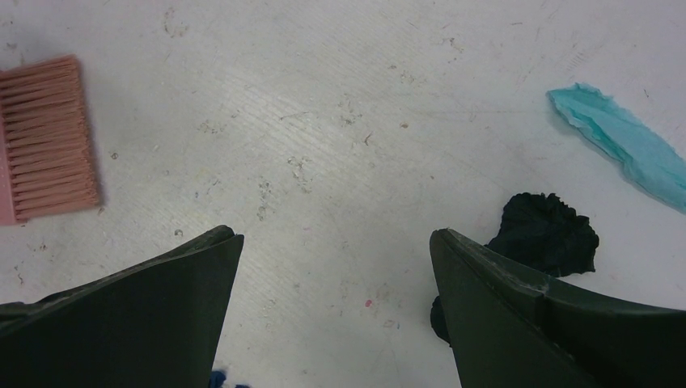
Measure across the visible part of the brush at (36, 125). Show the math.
Actual span ≈ 11.8 cm
Edge pixels: (27, 65), (50, 213)
Apparent span = √((50 − 27)² + (213 − 65)²) = 150 px
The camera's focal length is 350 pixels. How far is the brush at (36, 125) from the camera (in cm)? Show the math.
Depth = focal length × actual span ÷ apparent span = 350 × 11.8 ÷ 150 = 27.5 cm
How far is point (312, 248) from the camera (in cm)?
25.5
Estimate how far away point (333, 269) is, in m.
0.253
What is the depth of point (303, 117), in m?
0.262
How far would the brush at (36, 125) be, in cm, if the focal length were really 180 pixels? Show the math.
Depth = focal length × actual span ÷ apparent span = 180 × 11.8 ÷ 150 = 14.2 cm
